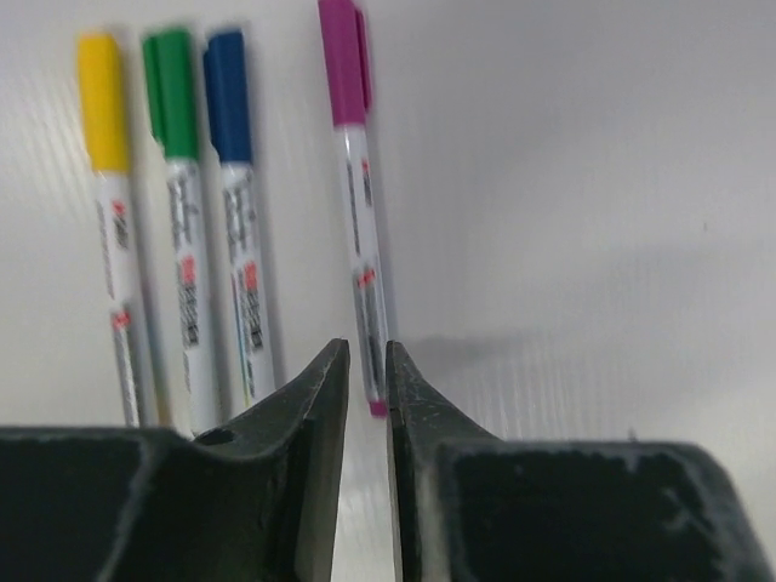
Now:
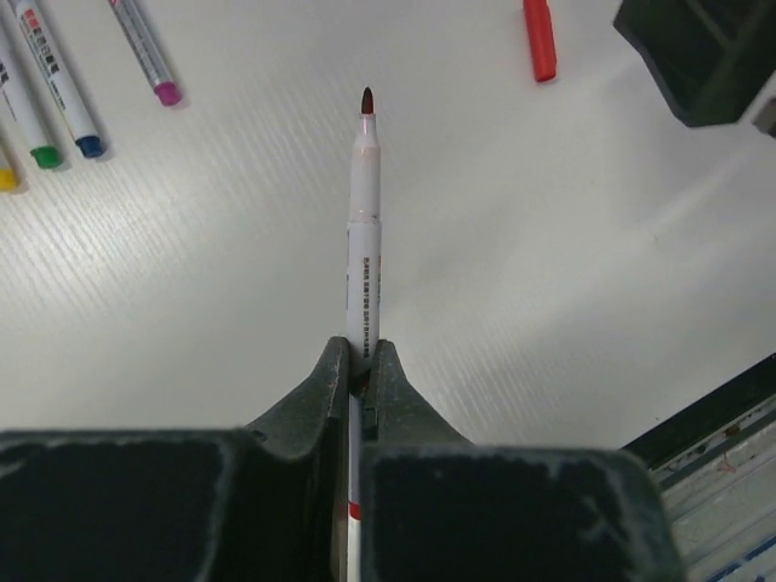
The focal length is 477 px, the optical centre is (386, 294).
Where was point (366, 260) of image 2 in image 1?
moved
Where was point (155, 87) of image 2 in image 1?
[370, 397]
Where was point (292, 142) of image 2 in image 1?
hidden
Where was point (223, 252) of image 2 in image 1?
out of view
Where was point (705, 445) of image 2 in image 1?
out of view
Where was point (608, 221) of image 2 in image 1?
out of view
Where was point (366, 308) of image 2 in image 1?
moved
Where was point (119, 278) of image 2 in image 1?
out of view
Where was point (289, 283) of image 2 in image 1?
out of view
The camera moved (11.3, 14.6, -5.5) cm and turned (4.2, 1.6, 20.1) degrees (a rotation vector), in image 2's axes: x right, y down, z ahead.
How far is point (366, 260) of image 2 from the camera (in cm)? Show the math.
In image 1: it moved, so can't triangulate
Estimated depth: about 13.5 cm
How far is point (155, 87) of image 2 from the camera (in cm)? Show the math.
In image 1: (370, 397)
Lens distortion: small
With the camera's turn undone = (370, 397) rotated by (-4.2, -1.6, -20.1) degrees = (400, 435)
Parallax in y = 435 - 87 = 348 px
Pixels from centre = 435 - 294 = 141 px
Depth = (focal length * move down - pixels from centre * move ahead) / parallax = (477 * 14.6 - 141 * (-5.5)) / 348 = (6964.2 - (-775.5)) / 348 = 7739.7 / 348 = 22.2 cm
